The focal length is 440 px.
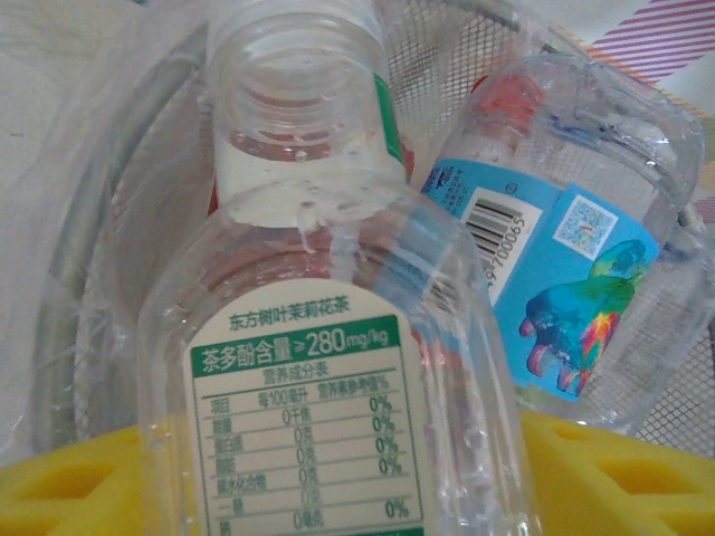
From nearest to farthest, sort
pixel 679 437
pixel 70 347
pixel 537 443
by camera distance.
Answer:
pixel 537 443, pixel 70 347, pixel 679 437

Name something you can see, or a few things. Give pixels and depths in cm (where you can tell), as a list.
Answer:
- green-labelled bottle (324, 380): 6.0 cm
- blue-labelled bottle (559, 257)

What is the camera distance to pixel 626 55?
0.391 metres

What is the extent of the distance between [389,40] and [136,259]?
0.125m

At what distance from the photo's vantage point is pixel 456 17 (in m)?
0.166

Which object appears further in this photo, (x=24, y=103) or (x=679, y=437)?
(x=24, y=103)

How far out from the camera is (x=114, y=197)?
0.347 feet

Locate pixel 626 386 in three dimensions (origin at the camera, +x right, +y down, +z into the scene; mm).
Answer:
(135, 58, 213)

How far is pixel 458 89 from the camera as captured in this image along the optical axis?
19.6 cm

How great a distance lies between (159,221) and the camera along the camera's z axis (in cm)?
12.1

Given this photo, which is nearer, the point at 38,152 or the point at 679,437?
the point at 679,437

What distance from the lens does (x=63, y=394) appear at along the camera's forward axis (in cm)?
9.5

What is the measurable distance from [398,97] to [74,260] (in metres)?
0.155

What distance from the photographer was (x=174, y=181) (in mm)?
125

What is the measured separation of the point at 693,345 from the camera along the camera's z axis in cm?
20.3

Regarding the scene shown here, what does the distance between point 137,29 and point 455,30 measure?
116mm

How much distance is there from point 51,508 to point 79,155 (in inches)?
3.18

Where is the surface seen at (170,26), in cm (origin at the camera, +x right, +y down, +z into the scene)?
(-4.9, -6.5, 11.7)
